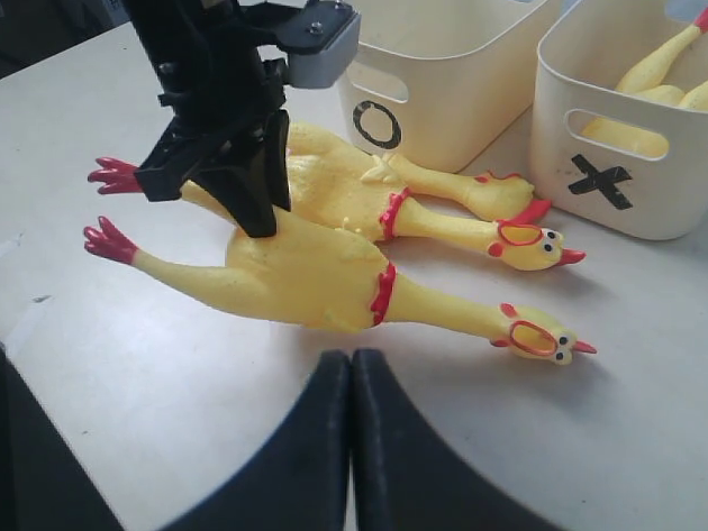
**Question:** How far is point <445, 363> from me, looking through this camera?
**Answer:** ~439 mm

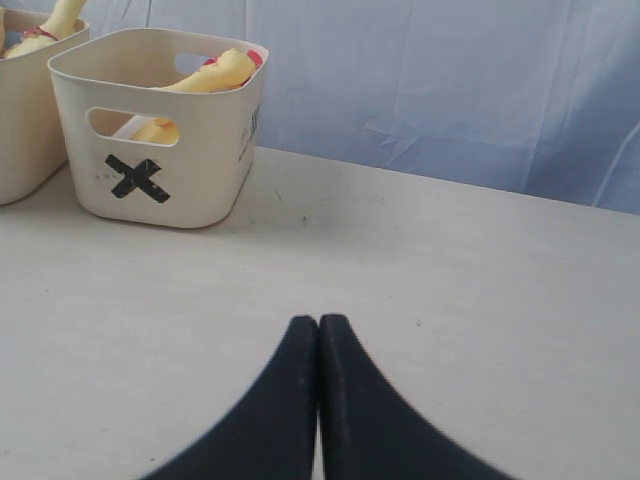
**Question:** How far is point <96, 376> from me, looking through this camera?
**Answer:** ~331 mm

